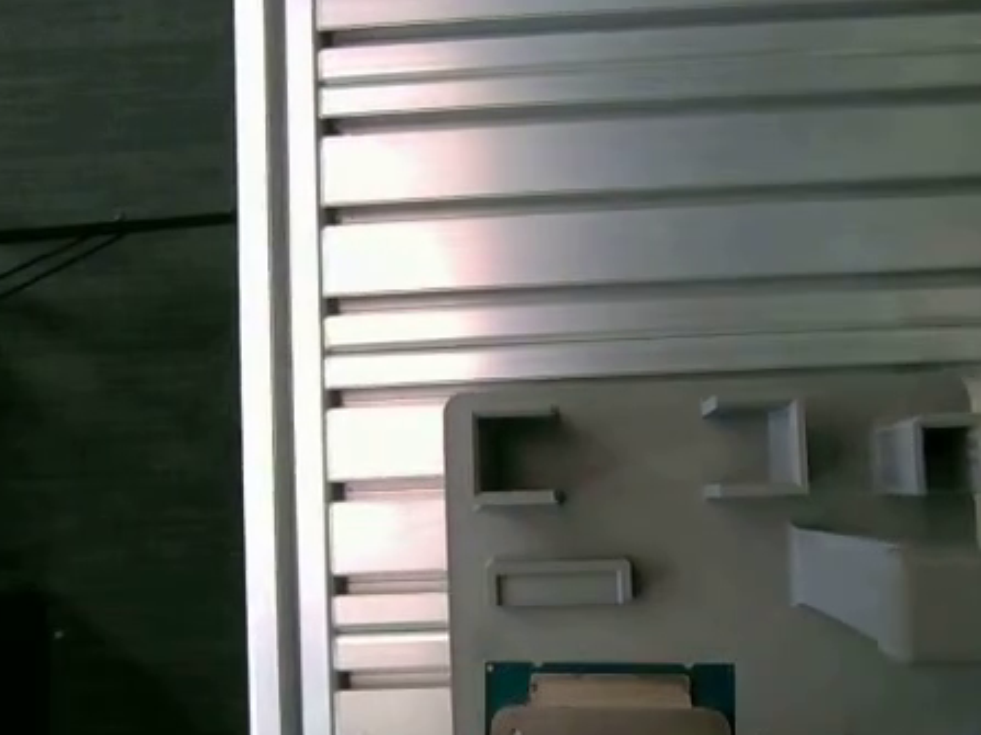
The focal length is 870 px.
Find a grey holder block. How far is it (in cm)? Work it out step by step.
Pixel: (929, 604)
Edge pixels: (888, 655), (902, 544)
Size in the image = sqrt((902 - 888)^2 + (655 - 544)^2) = 112 px
Real size ≈ 2.9 cm
Depth = focal length * real size / size in the image = 870 * 2.9 / 112 = 22.5 cm
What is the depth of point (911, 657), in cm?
21.8
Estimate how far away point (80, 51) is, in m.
1.284
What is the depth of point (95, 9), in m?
1.288
